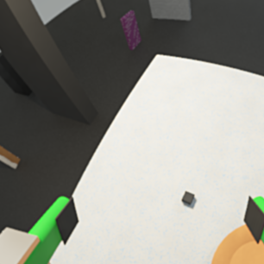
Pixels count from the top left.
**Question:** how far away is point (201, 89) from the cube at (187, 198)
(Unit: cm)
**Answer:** 29.8 cm

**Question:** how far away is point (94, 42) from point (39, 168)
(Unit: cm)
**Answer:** 186.0 cm

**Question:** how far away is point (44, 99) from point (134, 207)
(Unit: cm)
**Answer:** 158.8 cm

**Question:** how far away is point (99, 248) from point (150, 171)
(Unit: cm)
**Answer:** 19.9 cm

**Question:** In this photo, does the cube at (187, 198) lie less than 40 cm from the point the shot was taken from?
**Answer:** yes

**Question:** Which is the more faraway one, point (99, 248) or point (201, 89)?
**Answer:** point (201, 89)

